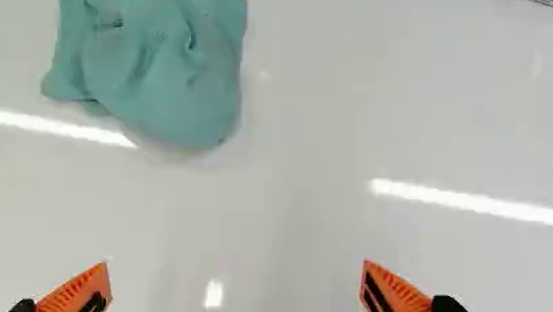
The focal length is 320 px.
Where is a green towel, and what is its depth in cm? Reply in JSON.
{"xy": [149, 43], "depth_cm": 31.5}
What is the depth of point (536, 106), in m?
0.340
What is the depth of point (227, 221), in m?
0.310
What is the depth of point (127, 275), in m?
0.296
